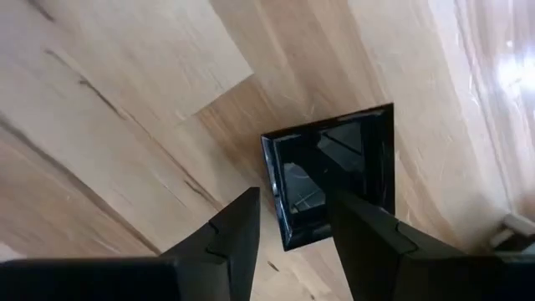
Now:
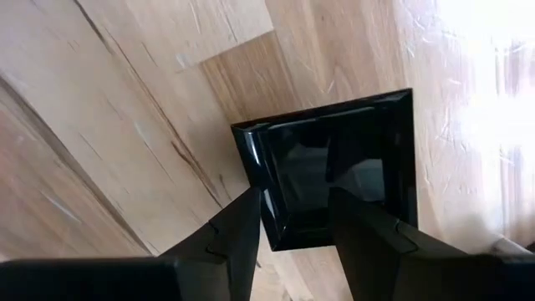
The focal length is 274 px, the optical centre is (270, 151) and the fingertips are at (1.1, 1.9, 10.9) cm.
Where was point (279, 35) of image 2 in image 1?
[258, 77]
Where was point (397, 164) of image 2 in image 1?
[381, 168]
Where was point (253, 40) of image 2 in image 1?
[237, 85]
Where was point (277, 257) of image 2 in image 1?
[291, 258]
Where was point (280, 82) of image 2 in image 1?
[266, 114]
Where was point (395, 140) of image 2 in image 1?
[382, 147]
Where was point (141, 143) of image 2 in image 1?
[161, 186]
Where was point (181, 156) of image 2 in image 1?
[195, 191]
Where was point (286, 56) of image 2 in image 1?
[267, 92]
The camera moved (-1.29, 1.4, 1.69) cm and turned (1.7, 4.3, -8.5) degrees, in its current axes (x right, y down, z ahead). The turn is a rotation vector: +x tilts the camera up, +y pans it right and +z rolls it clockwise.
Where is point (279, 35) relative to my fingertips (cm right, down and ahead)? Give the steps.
Match in image 1: (258, 77)
Lens distortion: small
Without the rotation = (258, 77) rotated by (-1.7, -4.3, 8.5) degrees = (248, 83)
Parallax in y = 83 - 35 = 48 px
Pixels from centre = 83 - 151 = -68 px
Depth = (focal length * move down - pixels from centre * move ahead) / parallax = (274 * 1.4 - (-68) * 1.69) / 48 = (383.6 - (-114.92)) / 48 = 498.52 / 48 = 10.4 cm
Right of the camera = (x - centre x) * depth / focal length = (279 - 270) * 10.4 / 274 = 0.3 cm
Down from the camera = (y - centre y) * depth / focal length = (35 - 151) * 10.4 / 274 = -4.4 cm
Offset = (right, down, depth) - fingertips = (0.3, -4.4, 10.4) - (1.1, 1.9, 10.9) = (-0.8, -6.3, -0.5) cm
Would closing now pinch that exact spot? no
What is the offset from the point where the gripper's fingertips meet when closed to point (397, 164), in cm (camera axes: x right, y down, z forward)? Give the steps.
Match in image 1: (381, 168)
Lens distortion: small
Without the rotation = (381, 168) rotated by (-1.7, -4.3, 8.5) degrees = (354, 190)
Parallax in x = 354 - 397 = -43 px
Pixels from centre = 354 - 270 = 84 px
Depth = (focal length * move right - pixels from centre * move ahead) / parallax = (274 * (-1.29) - 84 * 1.69) / (-43) = (-353.46 - 141.96) / (-43) = -495.42 / (-43) = 11.5 cm
Right of the camera = (x - centre x) * depth / focal length = (397 - 270) * 11.5 / 274 = 5.3 cm
Down from the camera = (y - centre y) * depth / focal length = (164 - 151) * 11.5 / 274 = 0.5 cm
Offset = (right, down, depth) - fingertips = (5.3, 0.5, 11.5) - (1.1, 1.9, 10.9) = (4.2, -1.4, 0.6) cm
Would closing now pinch that exact spot? maybe
